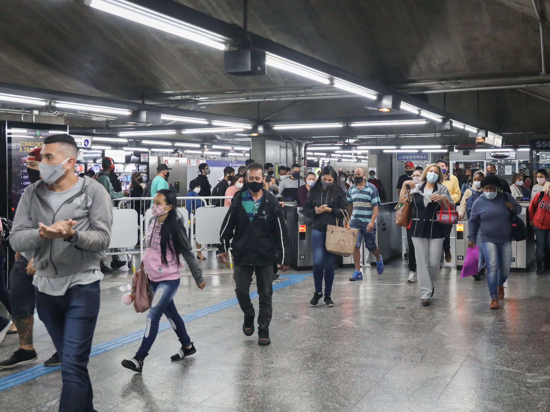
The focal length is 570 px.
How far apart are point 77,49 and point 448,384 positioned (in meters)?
8.49

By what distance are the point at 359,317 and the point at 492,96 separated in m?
13.0

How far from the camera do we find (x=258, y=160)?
1980 centimetres

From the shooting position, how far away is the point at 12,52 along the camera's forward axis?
9989mm

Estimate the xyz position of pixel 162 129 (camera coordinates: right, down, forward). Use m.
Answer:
(-3.10, -2.12, 15.68)

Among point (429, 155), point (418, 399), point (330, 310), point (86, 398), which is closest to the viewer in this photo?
point (86, 398)

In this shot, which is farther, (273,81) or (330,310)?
(273,81)

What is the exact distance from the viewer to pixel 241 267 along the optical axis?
217 inches

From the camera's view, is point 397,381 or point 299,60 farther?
point 299,60

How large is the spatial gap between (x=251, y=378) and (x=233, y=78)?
770cm

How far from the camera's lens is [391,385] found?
4.32 meters

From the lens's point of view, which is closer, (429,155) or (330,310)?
(330,310)

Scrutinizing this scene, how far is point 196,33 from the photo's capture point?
5.14 meters

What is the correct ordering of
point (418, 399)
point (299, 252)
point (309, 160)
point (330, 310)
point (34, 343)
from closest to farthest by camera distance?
1. point (418, 399)
2. point (34, 343)
3. point (330, 310)
4. point (299, 252)
5. point (309, 160)

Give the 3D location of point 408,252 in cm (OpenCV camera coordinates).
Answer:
(224, 78, 949)

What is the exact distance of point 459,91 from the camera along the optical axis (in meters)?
15.1

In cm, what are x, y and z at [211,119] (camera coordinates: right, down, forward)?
(-135, -184, 1207)

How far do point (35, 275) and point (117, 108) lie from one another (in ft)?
22.6

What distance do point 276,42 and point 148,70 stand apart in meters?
4.95

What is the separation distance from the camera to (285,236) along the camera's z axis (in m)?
5.67

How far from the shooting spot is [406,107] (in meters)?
10.8

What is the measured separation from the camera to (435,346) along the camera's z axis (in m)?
5.34

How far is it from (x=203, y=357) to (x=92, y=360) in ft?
3.24
